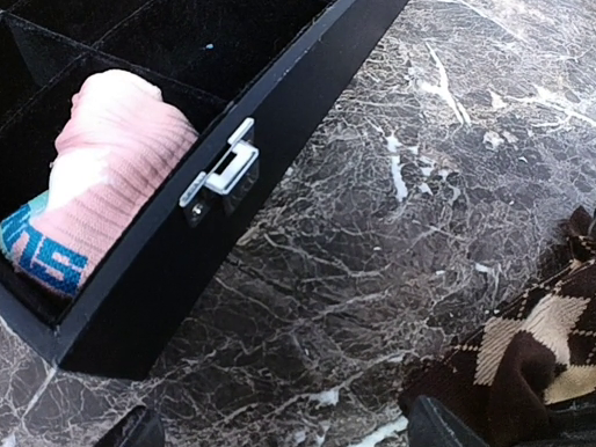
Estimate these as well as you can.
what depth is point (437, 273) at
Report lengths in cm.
17.3

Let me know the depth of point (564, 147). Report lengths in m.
0.220

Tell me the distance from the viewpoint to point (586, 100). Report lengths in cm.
24.7

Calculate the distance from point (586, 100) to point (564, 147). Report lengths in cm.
7.5

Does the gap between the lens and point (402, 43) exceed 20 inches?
No.

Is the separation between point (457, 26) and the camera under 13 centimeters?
No.

